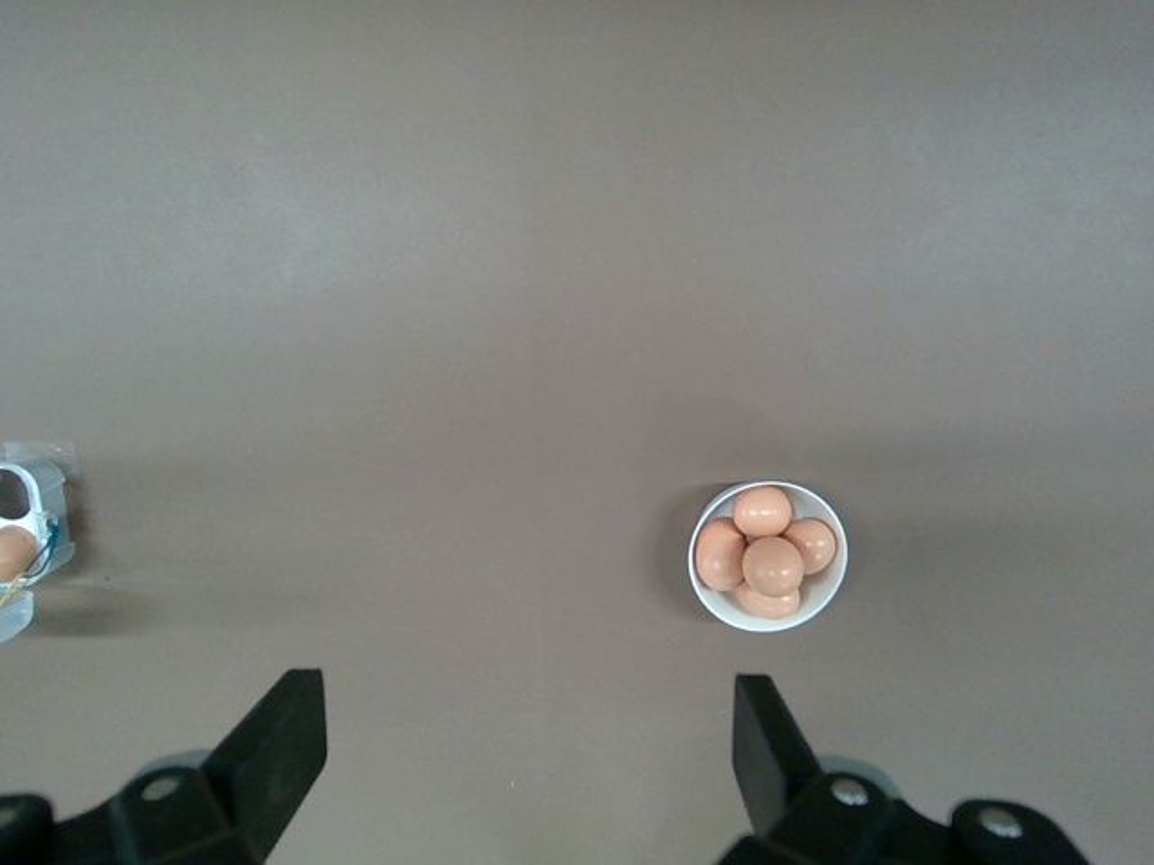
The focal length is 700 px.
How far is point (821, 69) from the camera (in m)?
0.50
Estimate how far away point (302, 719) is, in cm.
13.8
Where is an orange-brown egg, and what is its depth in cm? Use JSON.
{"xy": [812, 536], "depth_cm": 52.0}
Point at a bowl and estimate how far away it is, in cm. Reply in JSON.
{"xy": [819, 586], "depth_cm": 53.0}
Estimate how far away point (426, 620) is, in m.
0.58
